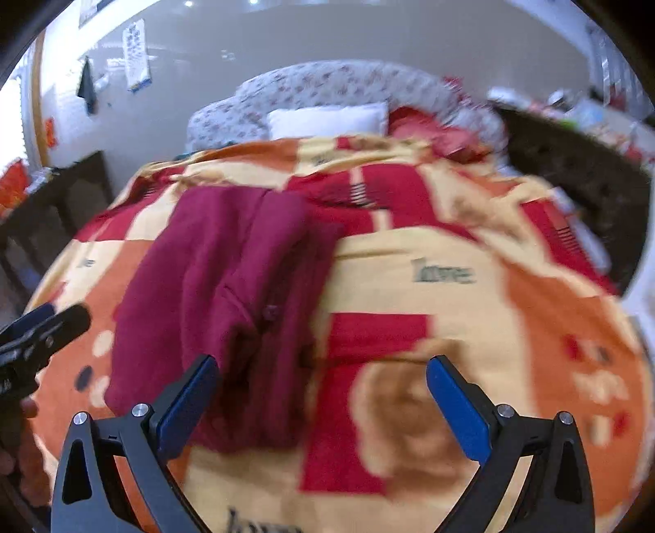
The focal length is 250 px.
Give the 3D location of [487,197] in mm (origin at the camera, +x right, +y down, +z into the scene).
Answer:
(315, -163, 386)

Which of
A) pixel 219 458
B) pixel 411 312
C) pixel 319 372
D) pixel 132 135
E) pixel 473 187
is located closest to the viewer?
pixel 219 458

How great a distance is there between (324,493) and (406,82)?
1090 mm

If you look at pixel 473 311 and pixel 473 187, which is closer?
pixel 473 311

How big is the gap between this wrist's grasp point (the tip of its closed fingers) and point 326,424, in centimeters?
6.1

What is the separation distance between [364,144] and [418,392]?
1.613 ft

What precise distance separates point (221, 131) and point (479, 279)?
98.1cm

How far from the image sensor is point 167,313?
6.53 inches

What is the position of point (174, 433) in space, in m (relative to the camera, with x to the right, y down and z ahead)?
(-0.048, 0.049, 0.060)

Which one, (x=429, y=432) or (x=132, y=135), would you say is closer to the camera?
(x=429, y=432)

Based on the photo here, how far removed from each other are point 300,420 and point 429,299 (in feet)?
0.47

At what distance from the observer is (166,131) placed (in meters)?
1.01

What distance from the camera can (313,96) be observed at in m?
0.73

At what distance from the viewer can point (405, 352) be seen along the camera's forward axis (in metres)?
0.18

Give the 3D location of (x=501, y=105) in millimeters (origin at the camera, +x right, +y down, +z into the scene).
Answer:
(902, -899, 782)

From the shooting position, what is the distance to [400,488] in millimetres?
110

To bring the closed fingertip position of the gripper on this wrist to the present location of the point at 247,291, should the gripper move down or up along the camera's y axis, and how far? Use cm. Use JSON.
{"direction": "up", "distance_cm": 3.1}

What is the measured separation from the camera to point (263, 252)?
182 millimetres

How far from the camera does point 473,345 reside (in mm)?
176

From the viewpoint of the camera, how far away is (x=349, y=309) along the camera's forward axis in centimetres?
21.1

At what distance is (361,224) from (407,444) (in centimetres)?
20.9

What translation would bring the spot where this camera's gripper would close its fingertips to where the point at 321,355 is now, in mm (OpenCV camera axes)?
(-3, 19, 59)

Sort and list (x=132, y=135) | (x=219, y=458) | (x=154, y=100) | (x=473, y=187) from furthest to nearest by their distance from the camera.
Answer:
(x=132, y=135) > (x=154, y=100) > (x=473, y=187) > (x=219, y=458)

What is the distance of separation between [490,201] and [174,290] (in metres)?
0.51

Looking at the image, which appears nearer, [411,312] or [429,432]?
[429,432]

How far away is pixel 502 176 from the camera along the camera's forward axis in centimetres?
63.8

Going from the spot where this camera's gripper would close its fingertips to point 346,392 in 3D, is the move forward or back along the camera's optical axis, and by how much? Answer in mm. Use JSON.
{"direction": "forward", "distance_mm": 36}
